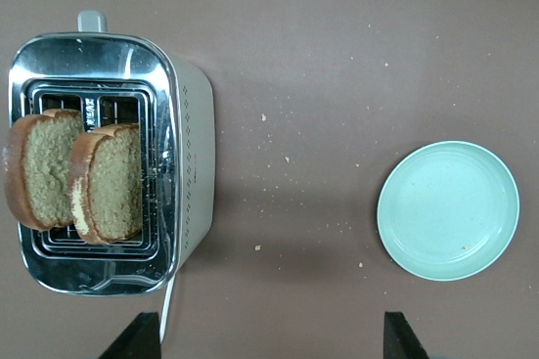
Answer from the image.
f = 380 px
Operator: Which is it in the photo: is the toaster at (114, 78) up or down from the mint-green plate at (449, 203)?
[1] down [2] up
Robot: [2]
Operator: Which side of the image would the mint-green plate at (449, 203) move toward on its way to the slice at (104, 174), the left or the right?
[1] right [2] left
Robot: [2]
Operator: Does the toaster at (114, 78) need moving right or left to be centred horizontally in the frame?
[1] right [2] left
Robot: [1]
Operator: If someone dragged the slice at (104, 174) to the mint-green plate at (449, 203), would that drag bring the object closer to the camera or farther from it?
[1] closer [2] farther
Robot: [2]
